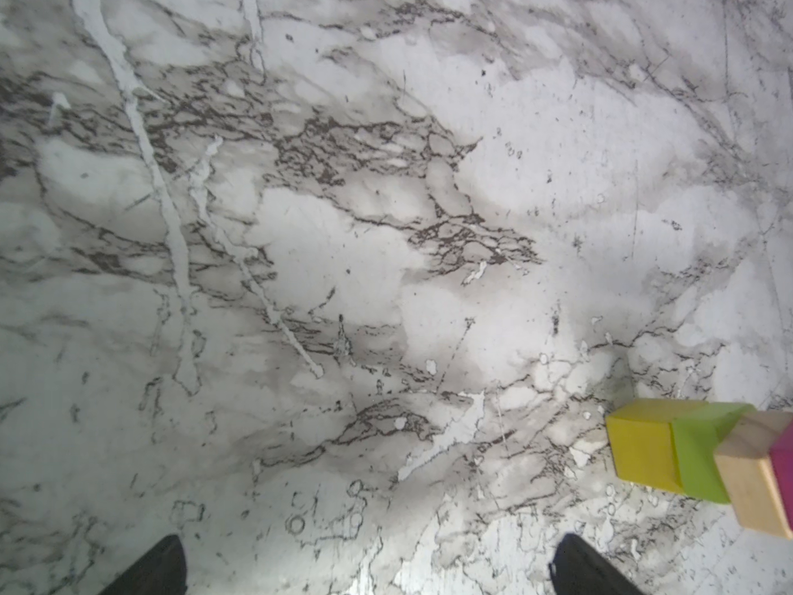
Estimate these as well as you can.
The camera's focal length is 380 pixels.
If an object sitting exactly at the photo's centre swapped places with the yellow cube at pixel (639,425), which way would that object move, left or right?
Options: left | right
right
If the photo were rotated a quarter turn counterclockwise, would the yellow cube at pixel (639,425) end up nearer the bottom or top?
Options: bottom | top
top
